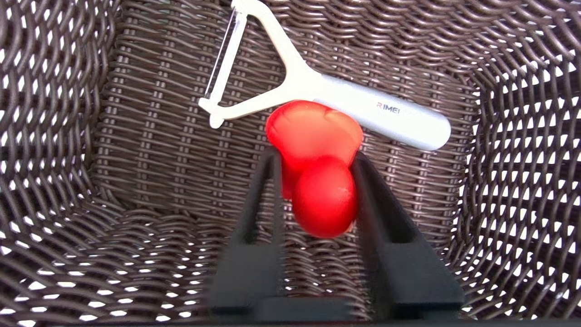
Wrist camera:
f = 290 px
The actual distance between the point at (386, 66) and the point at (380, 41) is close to 1.7 centimeters.
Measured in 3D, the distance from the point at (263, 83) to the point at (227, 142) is 4.3 centimeters.
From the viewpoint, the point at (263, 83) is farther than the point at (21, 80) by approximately 6.2 centimeters.
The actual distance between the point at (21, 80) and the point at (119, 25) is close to 6.6 centimeters.
